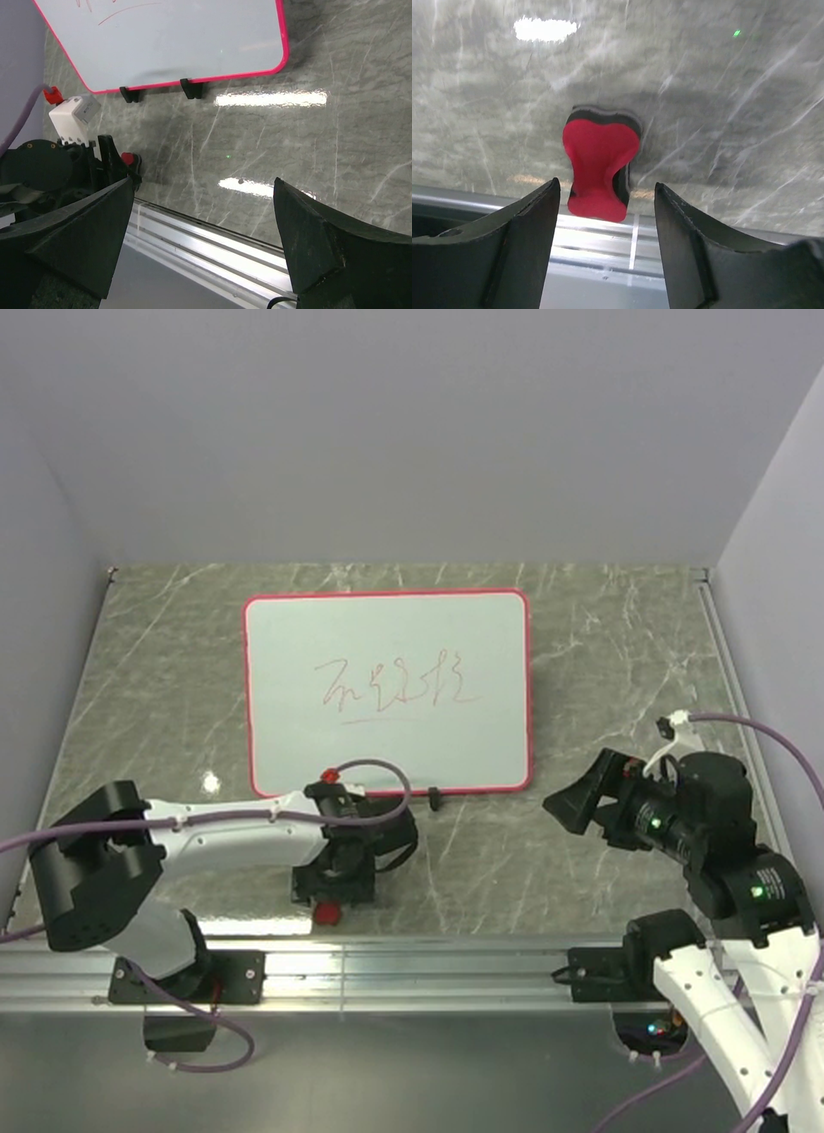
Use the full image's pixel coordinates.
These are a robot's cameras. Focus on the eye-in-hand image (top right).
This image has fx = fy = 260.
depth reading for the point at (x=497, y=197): 195 mm
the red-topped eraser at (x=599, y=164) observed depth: 131 mm
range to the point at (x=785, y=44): 105 mm
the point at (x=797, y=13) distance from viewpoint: 98 mm
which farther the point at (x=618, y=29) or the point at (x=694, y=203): The point at (x=694, y=203)
